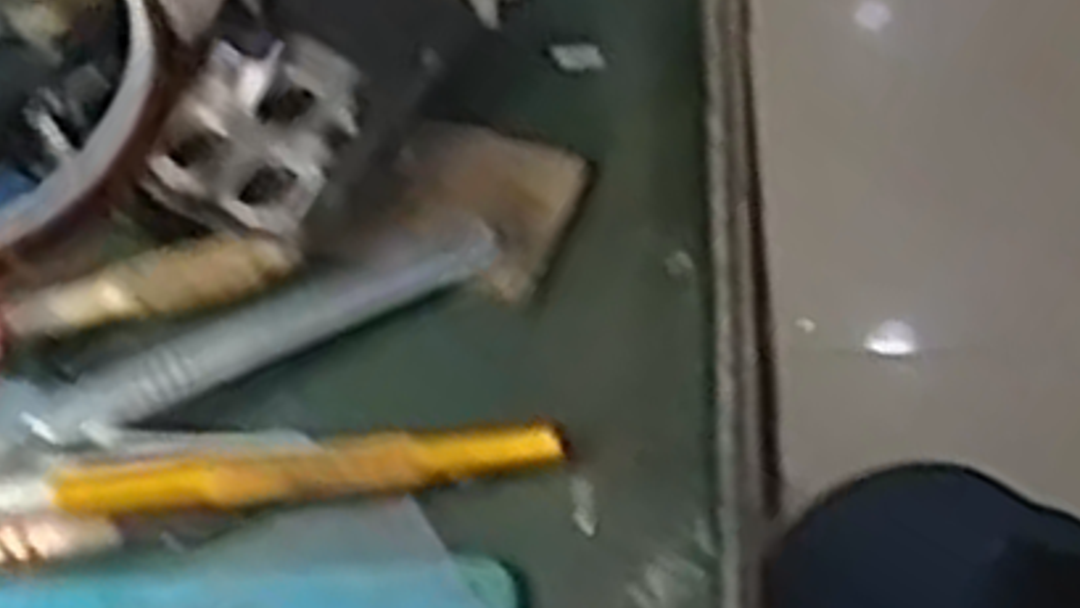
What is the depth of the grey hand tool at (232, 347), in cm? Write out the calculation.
Opposite edges: (31, 435), (491, 235)
True span across the line of sight ≈ 10.3 cm
Apparent span = √((491 − 31)² + (435 − 235)²) = 502 px
Focal length ≈ 1910 px
Distance = focal length × true span / apparent span = 1910 × 10.3 / 502 = 39.2 cm
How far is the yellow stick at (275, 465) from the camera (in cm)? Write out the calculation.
Opposite edges: (49, 496), (567, 446)
True span across the line of sight ≈ 10.1 cm
Apparent span = √((567 − 49)² + (496 − 446)²) = 520 px
Distance = focal length × true span / apparent span = 1910 × 10.1 / 520 = 37.1 cm
